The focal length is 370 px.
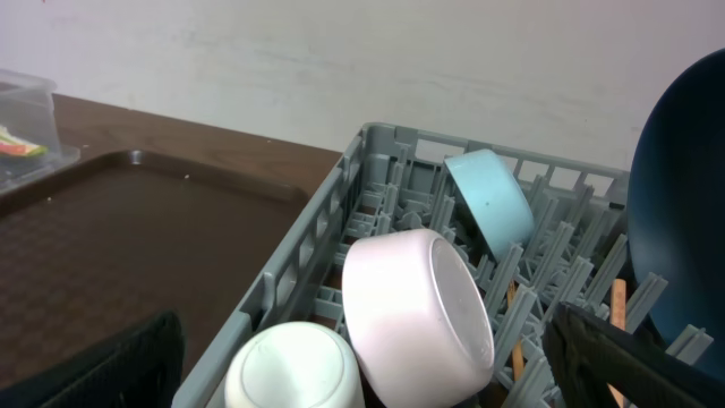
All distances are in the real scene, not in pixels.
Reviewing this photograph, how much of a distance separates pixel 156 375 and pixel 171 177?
1.490 feet

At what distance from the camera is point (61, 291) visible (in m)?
0.30

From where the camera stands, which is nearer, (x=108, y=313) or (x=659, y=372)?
(x=659, y=372)

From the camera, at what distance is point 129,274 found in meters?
0.33

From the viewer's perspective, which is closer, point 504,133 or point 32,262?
point 32,262

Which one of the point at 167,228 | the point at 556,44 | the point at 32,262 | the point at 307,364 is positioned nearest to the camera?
the point at 307,364

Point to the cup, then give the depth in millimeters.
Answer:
[288, 368], 164 millimeters

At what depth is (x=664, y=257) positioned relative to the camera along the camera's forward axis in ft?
0.95

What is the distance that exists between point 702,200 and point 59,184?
620 millimetres

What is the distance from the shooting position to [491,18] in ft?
1.63

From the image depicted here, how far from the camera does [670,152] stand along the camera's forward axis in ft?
0.91

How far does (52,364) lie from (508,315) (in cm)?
31.5

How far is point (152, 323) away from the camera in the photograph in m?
0.09

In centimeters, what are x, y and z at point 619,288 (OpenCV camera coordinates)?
(16.7, 5.5, 23.4)

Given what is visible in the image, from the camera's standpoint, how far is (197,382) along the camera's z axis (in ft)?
0.50

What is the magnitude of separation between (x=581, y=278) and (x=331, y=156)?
0.41 meters

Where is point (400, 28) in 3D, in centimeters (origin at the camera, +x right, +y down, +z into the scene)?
(5.9, -24.8, 52.4)

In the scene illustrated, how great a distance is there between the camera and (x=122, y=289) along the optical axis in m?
0.31
